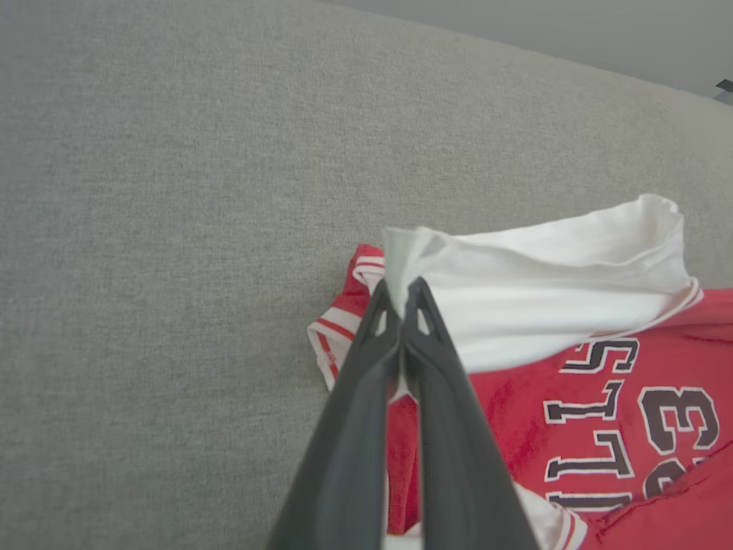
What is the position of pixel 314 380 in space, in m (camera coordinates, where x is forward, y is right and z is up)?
(0.190, -0.026, -0.053)

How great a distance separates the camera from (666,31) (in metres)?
0.562

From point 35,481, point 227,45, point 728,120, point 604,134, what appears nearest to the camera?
point 35,481

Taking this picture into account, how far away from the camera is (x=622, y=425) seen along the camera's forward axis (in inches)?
8.95

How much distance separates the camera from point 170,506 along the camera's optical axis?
0.162m

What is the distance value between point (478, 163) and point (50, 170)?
0.840 feet

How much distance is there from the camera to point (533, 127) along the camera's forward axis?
299 millimetres

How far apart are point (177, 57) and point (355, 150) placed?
12.7 cm

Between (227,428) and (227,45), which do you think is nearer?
(227,428)

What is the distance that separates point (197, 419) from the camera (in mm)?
173

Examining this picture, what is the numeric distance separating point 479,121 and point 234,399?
0.257m

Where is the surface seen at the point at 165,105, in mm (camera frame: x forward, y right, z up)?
(218, -118, 100)

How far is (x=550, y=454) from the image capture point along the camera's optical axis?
210 mm

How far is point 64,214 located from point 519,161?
0.289m

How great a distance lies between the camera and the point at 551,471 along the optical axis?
20.7 cm

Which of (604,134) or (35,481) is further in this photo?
(604,134)

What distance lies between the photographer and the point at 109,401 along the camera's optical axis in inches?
6.55

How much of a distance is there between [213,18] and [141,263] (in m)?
0.187

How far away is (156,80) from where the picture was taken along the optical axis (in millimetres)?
223

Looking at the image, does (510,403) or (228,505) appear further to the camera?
(510,403)

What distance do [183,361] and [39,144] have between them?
13.9 centimetres

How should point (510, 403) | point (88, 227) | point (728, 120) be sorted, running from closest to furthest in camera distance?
1. point (88, 227)
2. point (510, 403)
3. point (728, 120)

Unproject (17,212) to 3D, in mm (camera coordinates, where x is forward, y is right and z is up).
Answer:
(180, -169, 30)
